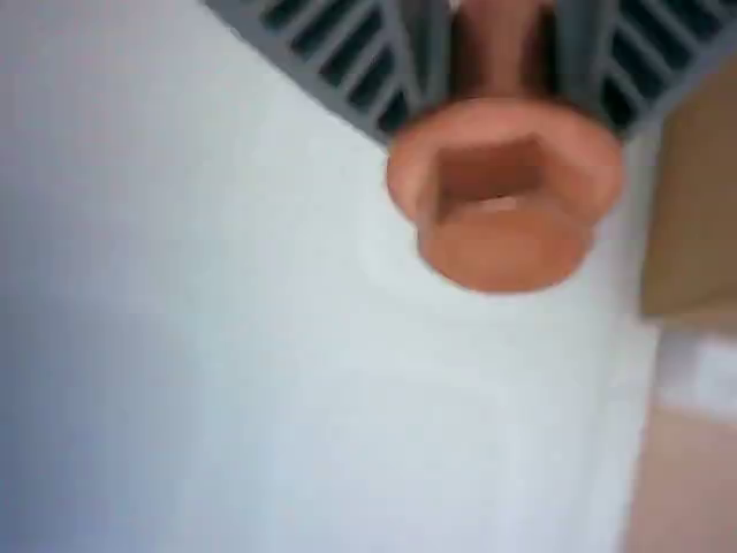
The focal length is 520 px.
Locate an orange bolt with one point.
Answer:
[503,190]

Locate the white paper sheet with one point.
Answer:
[232, 381]

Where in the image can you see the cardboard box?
[691, 207]

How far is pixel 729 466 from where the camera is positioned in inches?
7.75
